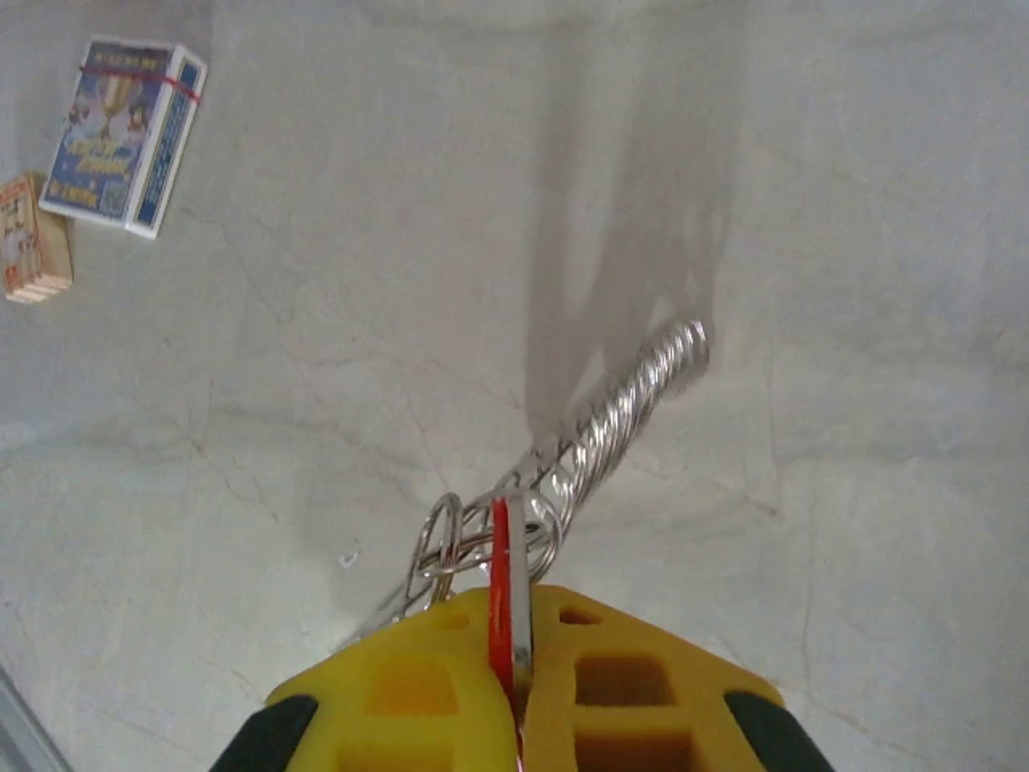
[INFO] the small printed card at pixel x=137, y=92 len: 8.7 cm
